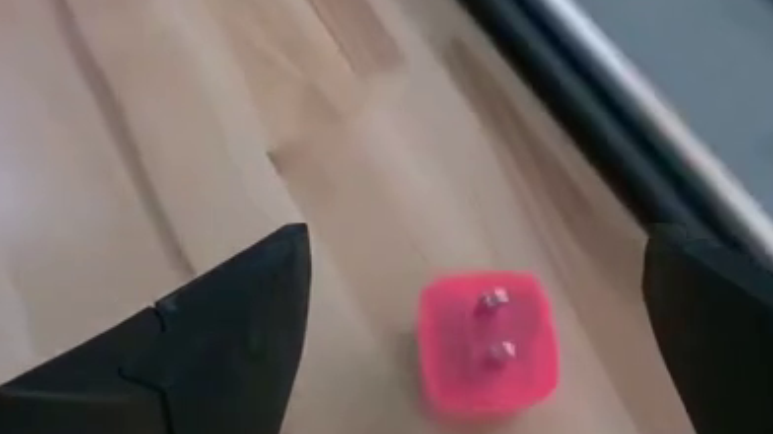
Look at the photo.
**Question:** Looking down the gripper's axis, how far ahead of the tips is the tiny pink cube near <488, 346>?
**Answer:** Looks like 3.7 centimetres.

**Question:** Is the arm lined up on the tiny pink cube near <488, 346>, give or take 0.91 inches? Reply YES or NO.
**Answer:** NO

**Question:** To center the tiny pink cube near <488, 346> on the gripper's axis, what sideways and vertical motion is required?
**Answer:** It's 0.3 centimetres to the right and 4.8 centimetres down.

